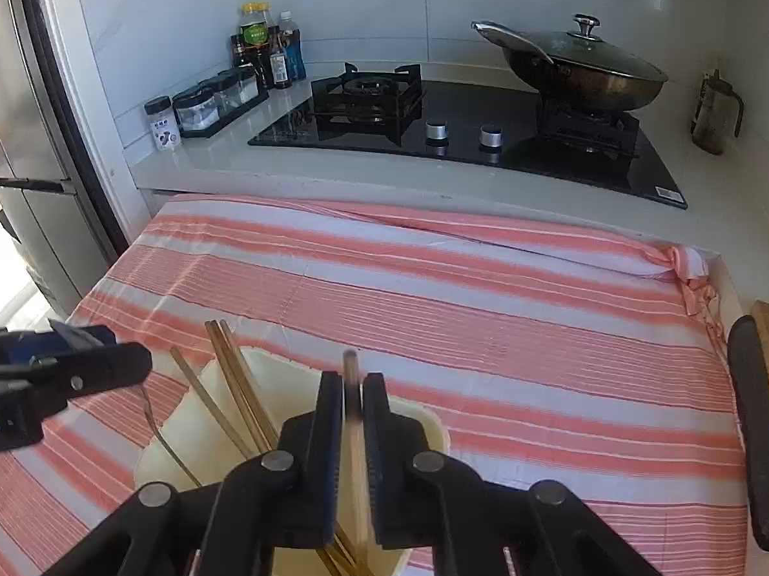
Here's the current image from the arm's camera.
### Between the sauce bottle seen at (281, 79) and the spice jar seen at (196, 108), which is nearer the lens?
The spice jar.

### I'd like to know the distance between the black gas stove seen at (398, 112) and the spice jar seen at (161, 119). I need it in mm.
Roughly 462 mm.

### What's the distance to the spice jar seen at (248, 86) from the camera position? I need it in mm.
Roughly 850 mm.

